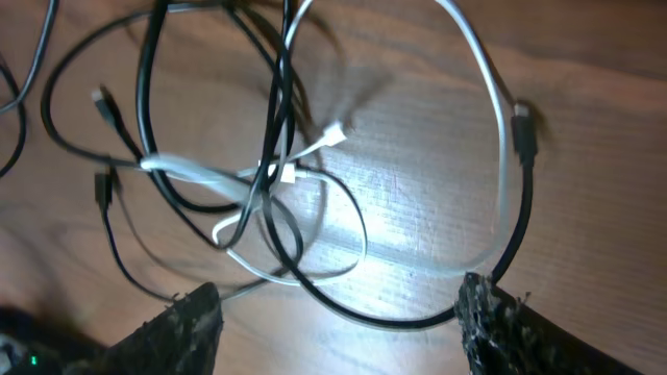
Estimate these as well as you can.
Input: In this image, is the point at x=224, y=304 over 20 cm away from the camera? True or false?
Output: True
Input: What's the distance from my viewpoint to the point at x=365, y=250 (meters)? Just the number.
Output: 0.242
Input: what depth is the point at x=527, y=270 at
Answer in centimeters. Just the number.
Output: 21.0
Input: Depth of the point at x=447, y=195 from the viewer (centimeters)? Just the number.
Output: 20.7
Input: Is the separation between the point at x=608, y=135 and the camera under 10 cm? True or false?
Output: False
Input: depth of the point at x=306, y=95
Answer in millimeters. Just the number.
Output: 211
